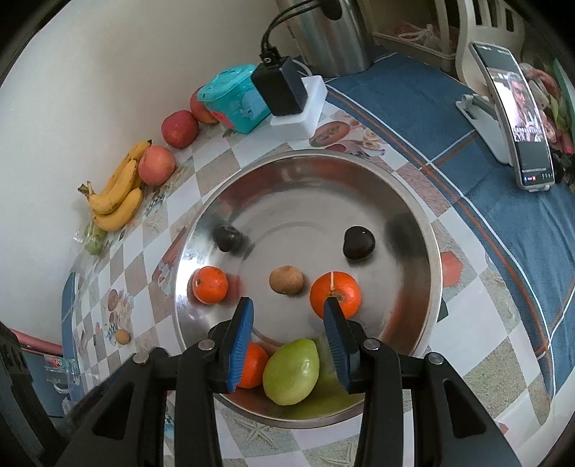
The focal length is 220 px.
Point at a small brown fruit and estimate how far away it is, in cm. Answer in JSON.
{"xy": [285, 280], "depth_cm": 17.1}
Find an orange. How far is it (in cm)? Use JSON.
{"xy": [253, 364], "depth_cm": 14.9}
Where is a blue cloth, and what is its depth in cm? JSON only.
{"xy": [413, 103], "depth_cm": 20.4}
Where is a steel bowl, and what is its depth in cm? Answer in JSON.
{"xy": [413, 215], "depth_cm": 13.7}
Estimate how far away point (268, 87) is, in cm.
19.0
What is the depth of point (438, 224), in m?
0.15
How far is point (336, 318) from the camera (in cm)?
9.3
